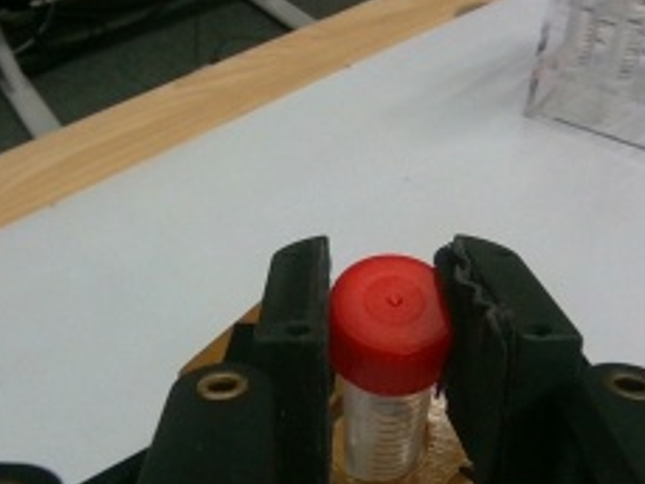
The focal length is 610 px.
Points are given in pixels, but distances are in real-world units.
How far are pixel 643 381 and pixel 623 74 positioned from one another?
28.6cm

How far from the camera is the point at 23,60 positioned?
174.7 centimetres

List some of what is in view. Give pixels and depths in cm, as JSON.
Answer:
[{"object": "red cap", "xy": [387, 322], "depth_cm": 8.5}]

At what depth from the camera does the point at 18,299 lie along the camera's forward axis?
0.911ft

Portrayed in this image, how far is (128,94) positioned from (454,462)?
1.604 metres

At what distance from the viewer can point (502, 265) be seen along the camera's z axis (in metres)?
0.087

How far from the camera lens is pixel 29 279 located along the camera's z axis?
28.6 centimetres

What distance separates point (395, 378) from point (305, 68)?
38.5cm

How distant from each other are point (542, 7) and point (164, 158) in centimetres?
29.5

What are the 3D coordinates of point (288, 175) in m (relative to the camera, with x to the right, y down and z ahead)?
(-0.018, -0.035, 0.329)

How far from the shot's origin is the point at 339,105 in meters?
0.373

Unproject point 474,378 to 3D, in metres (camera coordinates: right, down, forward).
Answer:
(0.020, 0.018, 0.079)

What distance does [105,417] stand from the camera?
0.232 metres

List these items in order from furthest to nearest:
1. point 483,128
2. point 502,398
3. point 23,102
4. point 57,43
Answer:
point 57,43
point 23,102
point 483,128
point 502,398

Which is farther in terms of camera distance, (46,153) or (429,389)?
(46,153)

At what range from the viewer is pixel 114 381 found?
0.243 m

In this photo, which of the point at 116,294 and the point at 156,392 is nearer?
the point at 156,392

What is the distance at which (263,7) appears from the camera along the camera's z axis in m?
1.812
